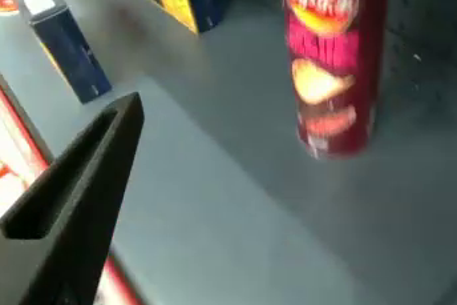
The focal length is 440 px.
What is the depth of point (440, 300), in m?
0.308
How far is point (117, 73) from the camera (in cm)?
48.8
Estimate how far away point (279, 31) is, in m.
0.506
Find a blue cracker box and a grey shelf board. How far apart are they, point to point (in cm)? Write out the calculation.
Blue cracker box: at (43, 8), depth: about 39.2 cm
Grey shelf board: at (291, 253), depth: about 33.8 cm
Offset across the image: about 30.4 cm
Depth offset = 39.2 - 33.8 = 5.4 cm
Total distance = sqrt(offset across the image^2 + depth offset^2) = sqrt(30.4^2 + 5.4^2) = 30.9 cm
